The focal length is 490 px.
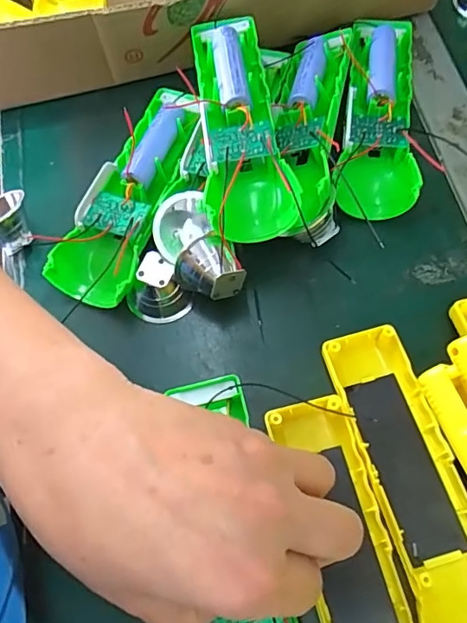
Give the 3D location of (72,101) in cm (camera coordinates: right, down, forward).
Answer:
(-12.2, -15.9, 37.3)

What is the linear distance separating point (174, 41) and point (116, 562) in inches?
12.83

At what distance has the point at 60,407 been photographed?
0.163m

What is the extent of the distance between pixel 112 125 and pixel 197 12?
0.094 m

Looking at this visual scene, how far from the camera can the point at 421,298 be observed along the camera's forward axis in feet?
0.982

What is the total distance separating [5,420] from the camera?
161mm

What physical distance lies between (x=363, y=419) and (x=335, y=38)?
0.924 ft

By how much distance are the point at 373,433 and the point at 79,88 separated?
13.35 inches

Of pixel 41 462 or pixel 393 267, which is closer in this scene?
pixel 41 462

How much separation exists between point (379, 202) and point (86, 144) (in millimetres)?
207

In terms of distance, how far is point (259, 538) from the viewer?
0.162 m

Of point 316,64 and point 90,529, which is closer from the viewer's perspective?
point 90,529

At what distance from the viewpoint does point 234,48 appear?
0.979ft

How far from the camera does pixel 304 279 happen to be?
306mm

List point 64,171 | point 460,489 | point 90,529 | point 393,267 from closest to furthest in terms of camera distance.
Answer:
point 90,529, point 460,489, point 393,267, point 64,171

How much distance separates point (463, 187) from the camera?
0.328m

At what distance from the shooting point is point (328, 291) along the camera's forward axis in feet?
0.989

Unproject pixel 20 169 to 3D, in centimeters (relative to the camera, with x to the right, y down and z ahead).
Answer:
(-15.1, -10.1, 35.0)

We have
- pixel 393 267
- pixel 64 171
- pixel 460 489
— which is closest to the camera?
pixel 460 489

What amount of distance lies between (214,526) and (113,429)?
0.151 feet

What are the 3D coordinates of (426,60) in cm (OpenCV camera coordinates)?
(14.5, -18.9, 37.0)

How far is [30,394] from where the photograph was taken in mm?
163

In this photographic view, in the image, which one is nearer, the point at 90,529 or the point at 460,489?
the point at 90,529
